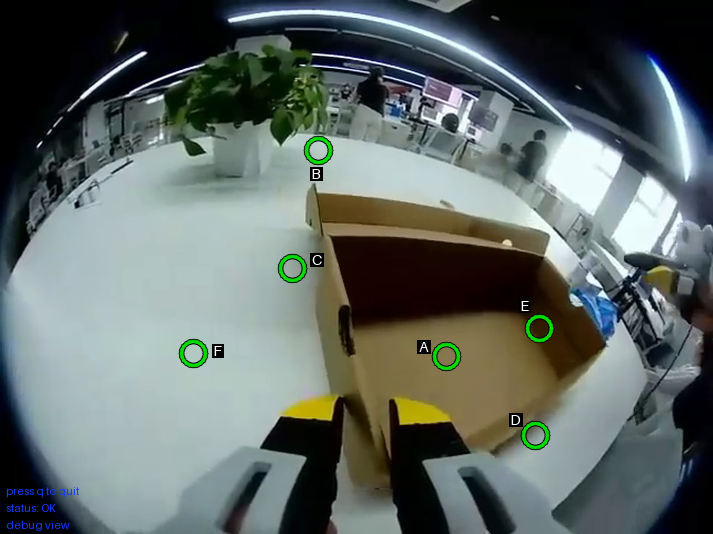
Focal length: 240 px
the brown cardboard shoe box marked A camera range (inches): 7.8
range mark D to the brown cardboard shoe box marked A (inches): 5.9
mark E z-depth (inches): 9.6
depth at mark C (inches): 10.1
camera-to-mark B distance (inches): 24.6
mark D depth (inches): 6.6
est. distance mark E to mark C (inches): 12.6
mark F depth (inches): 6.3
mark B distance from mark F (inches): 26.6
